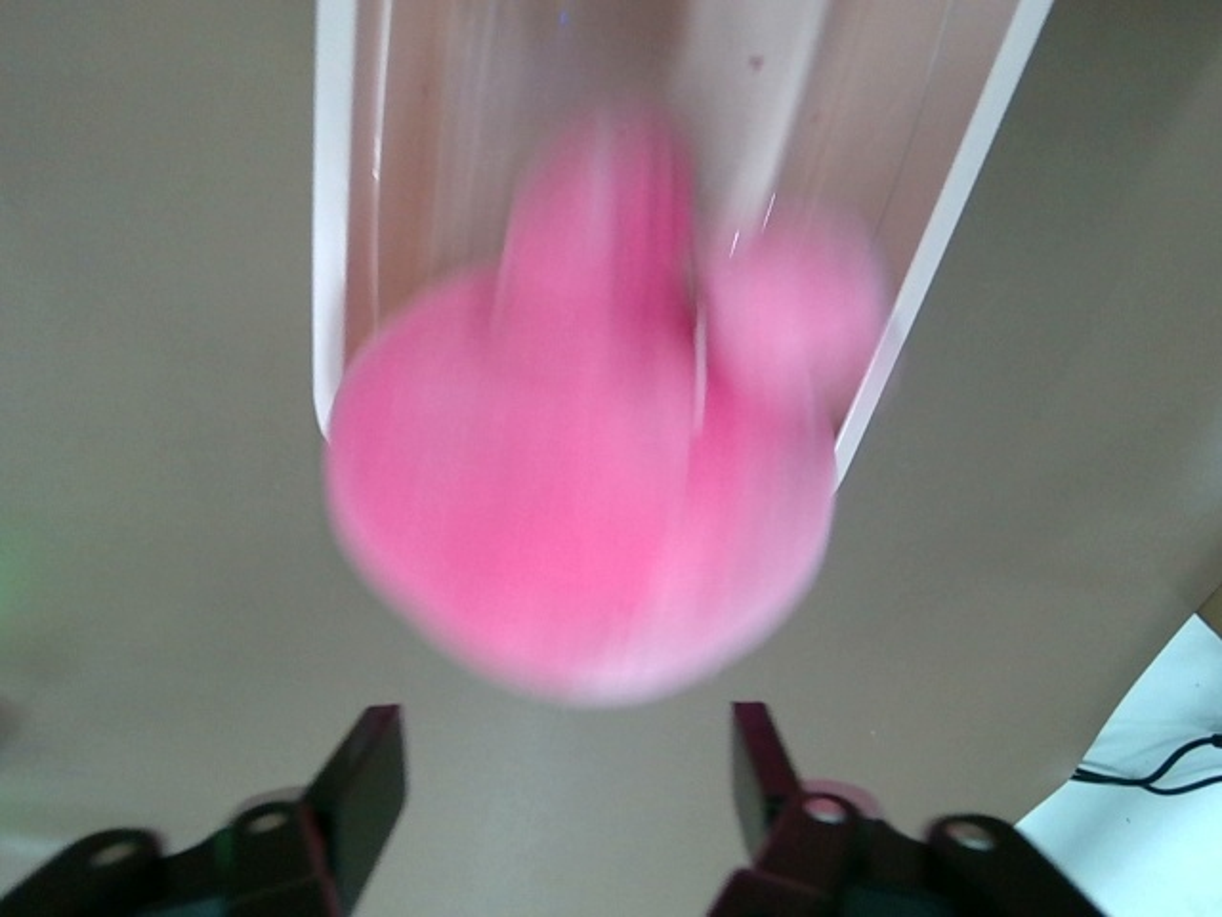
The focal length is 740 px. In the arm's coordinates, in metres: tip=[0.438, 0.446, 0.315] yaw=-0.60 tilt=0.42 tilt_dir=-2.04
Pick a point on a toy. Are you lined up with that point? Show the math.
Toy: pixel (583, 491)
Where the gripper would land: (562, 512)
Error right in the picture ≈ 0.007 m
Error up in the picture ≈ 0.005 m
Picture right, in the arm's axes = (cos(yaw), sin(yaw)) = (cos(-0.60), sin(-0.60)) = (0.825, -0.565)
Picture up, in the arm's axes = (-sin(yaw), cos(yaw)) = (0.565, 0.825)
Move = error right × picture right + error up × picture up = 0.007 × (0.825, -0.565) + 0.005 × (0.565, 0.825) = (0.009, 0.000) m
Target = tip + move = (0.438, 0.446) + (0.009, 0.000) = (0.447, 0.446) m
Length of the move = √(0.009² + 0.000²) = 0.009 m
Lined up (within 0.02 m)? 0.009 < 0.02, so yes
